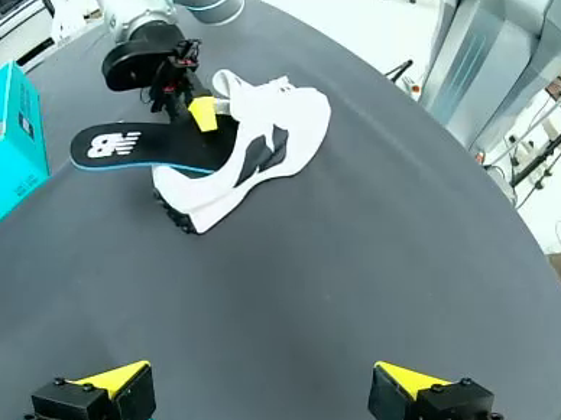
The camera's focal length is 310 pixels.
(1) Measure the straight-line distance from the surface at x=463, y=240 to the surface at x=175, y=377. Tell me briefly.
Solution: Approximately 44.5 centimeters.
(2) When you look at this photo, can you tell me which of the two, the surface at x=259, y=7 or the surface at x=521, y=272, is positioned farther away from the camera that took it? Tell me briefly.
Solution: That would be the surface at x=259, y=7.
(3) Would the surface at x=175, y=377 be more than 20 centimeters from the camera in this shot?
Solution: Yes
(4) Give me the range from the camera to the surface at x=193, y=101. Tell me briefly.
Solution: The depth is 33.3 centimeters.
